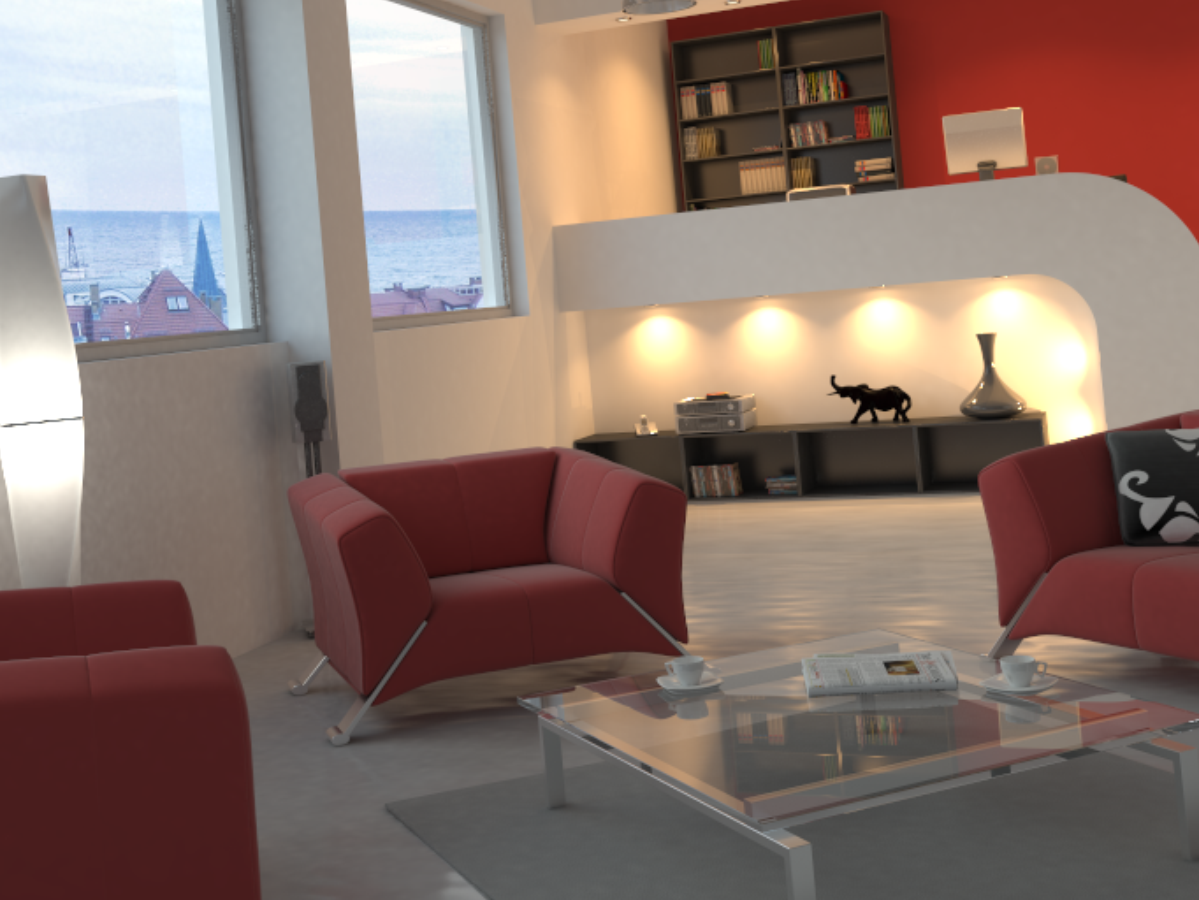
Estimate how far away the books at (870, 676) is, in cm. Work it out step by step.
Opposite edges: (803, 676), (956, 669)
Real size: about 37.2 cm
Size in the image = sqrt((956 - 803)^2 + (676 - 669)^2) = 153 px
Focal length: about 1560 px
Distance = focal length * real size / size in the image = 1560 * 37.2 / 153 = 379.3 cm
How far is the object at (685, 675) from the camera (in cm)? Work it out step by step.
Opposite edges: (656, 680), (721, 675)
Real size: about 16.3 cm
Size in the image = sqrt((721 - 656)^2 + (680 - 675)^2) = 65 px
Distance = focal length * real size / size in the image = 1560 * 16.3 / 65 = 391.2 cm
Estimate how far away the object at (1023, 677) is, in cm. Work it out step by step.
Opposite edges: (981, 680), (1056, 680)
Real size: about 17.2 cm
Size in the image = 1056 - 981 = 75 px
Distance = focal length * real size / size in the image = 1560 * 17.2 / 75 = 357.8 cm
